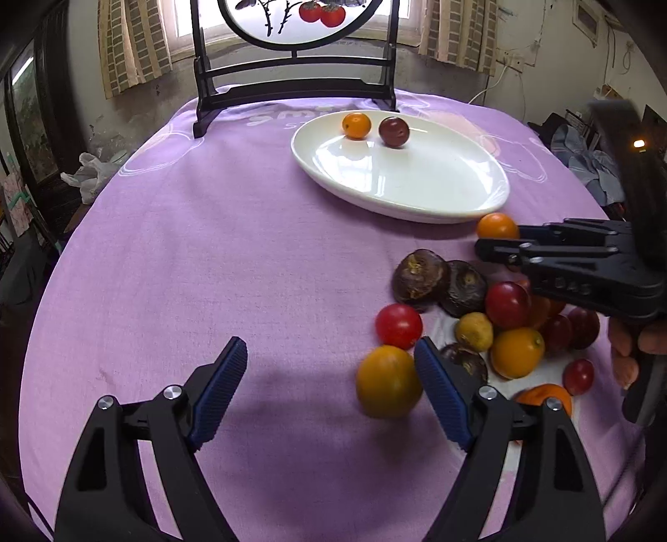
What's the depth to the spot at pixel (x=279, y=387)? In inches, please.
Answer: roughly 5.5 inches
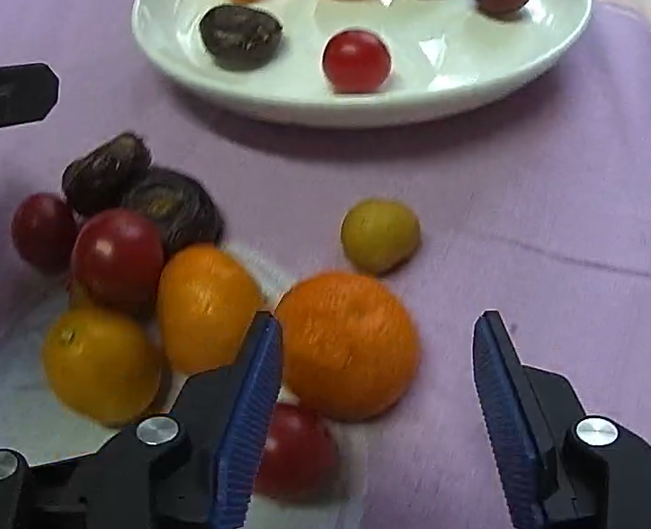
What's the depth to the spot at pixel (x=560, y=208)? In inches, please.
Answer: roughly 8.1 inches
